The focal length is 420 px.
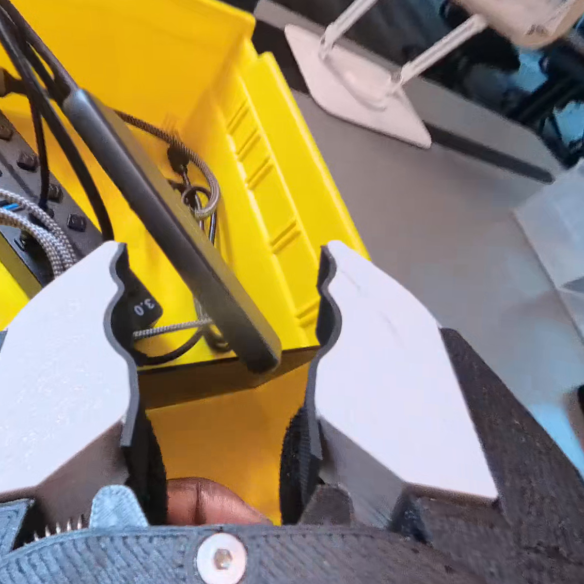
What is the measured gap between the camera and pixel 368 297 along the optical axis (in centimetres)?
10.3

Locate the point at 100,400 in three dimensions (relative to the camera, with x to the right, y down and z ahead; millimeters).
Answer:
(-35, 19, 70)

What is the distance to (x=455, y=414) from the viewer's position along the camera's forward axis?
0.078 meters

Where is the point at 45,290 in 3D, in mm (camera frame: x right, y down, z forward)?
(-61, 0, 93)

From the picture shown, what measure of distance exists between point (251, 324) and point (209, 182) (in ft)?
0.508

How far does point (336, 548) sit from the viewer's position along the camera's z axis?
53 mm

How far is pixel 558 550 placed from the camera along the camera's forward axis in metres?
0.062

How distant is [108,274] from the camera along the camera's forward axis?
0.101m

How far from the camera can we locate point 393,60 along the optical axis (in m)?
3.009

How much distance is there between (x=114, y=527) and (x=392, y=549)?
0.116ft

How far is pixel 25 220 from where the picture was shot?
6.32 inches

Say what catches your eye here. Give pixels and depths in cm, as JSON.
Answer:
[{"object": "slim hub", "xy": [175, 235], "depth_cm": 13.8}, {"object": "yellow bin", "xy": [106, 4], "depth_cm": 21.0}]

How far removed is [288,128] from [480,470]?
8.13 inches

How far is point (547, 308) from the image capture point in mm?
578
